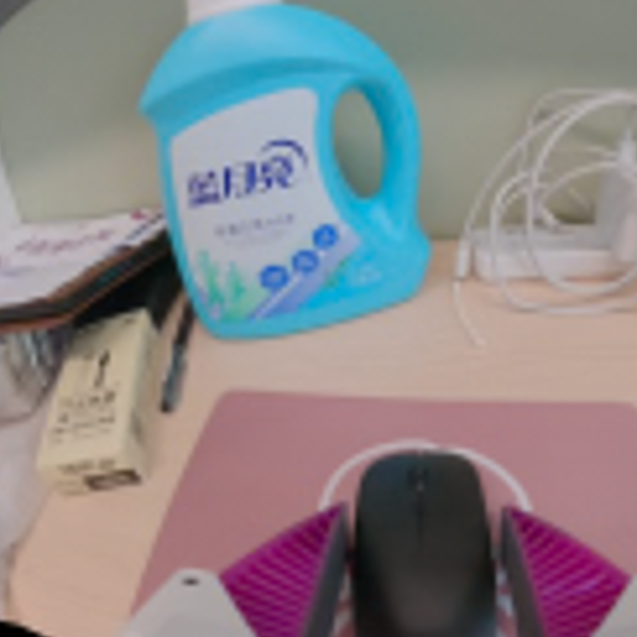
<question>The spot at pixel (70, 206) and the spot at pixel (86, 488): which of them is farther from the lens? Tell me briefly.</question>
<answer>Probably the spot at pixel (70, 206).</answer>
<question>Which would the camera see as farther away: the spot at pixel (154, 404) or the spot at pixel (174, 112)? Tell me briefly.</question>
<answer>I'd go with the spot at pixel (154, 404).</answer>
<question>Is the spot at pixel (331, 2) less than 10cm from the camera? Reply YES or NO.</question>
<answer>NO</answer>
<question>What's the distance to the spot at pixel (60, 216) from the camera position in centimetres? Tell me briefly.</question>
<answer>Depth: 47.9cm.</answer>
